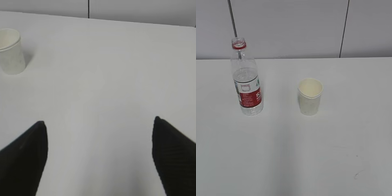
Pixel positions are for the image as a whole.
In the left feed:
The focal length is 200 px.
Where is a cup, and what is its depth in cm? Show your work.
Pixel: (7, 50)
Edges: (2, 28), (10, 74)
Apparent size = √((10 − 2)² + (74 − 28)²) = 47 px
True size ≈ 10.5 cm
Depth = focal length × true size ÷ apparent size = 200 × 10.5 ÷ 47 = 44.7 cm
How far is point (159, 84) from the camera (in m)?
0.494
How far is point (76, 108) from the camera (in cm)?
43.3
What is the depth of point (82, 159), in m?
0.359
